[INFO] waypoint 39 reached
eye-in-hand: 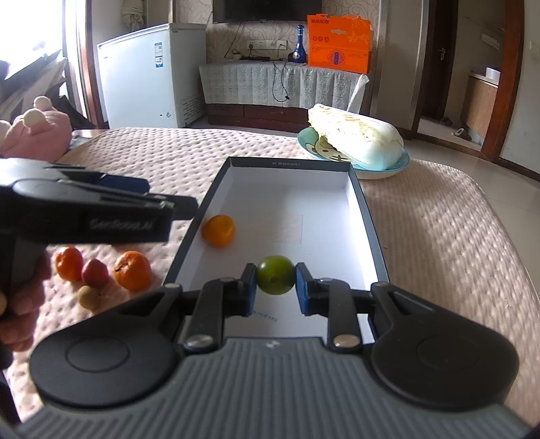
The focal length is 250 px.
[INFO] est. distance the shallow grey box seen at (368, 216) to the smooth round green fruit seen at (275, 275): 14.6 cm
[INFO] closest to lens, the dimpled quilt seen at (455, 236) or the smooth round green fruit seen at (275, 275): the smooth round green fruit
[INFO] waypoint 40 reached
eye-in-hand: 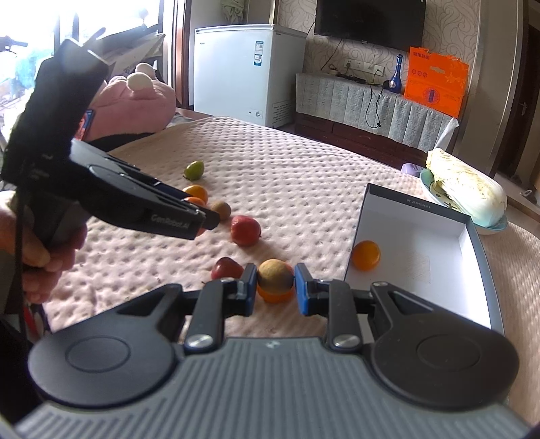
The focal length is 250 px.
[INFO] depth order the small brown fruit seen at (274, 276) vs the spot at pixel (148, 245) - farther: the spot at pixel (148, 245)
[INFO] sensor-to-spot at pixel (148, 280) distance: 22.0 cm
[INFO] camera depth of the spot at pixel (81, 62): 7.6 cm
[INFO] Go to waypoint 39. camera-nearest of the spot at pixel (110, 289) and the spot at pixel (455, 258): the spot at pixel (110, 289)
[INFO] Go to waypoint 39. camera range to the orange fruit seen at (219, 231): 24.9 cm
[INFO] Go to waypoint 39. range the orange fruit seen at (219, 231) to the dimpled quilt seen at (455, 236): 30.6 cm
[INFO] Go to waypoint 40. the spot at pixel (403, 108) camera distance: 140.7 cm
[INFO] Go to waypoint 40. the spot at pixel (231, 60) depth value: 171.9 cm
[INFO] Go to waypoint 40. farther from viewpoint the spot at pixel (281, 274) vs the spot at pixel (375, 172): the spot at pixel (375, 172)
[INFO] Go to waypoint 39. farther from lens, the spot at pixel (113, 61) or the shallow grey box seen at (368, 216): the spot at pixel (113, 61)
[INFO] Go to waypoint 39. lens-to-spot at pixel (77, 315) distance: 17.5 cm
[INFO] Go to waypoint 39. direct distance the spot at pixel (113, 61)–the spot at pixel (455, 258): 234.3 cm
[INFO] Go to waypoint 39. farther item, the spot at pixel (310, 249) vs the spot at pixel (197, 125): the spot at pixel (197, 125)
